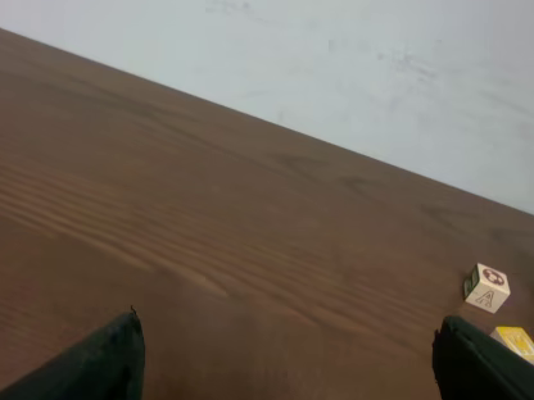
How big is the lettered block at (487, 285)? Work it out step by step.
True size ≈ 3.9 cm
Edges: (478, 307), (494, 269)
Size in the image = √((494 − 478)² + (307 − 269)²) = 41 px
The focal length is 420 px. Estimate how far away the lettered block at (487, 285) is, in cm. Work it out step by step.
Depth = focal length × true size / size in the image = 420 × 3.9 / 41 = 40.0 cm
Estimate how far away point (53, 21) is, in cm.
58.0
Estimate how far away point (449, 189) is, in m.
0.606
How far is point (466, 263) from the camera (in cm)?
45.9
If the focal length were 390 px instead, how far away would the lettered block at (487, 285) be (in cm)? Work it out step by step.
Depth = focal length × true size / size in the image = 390 × 3.9 / 41 = 37.1 cm
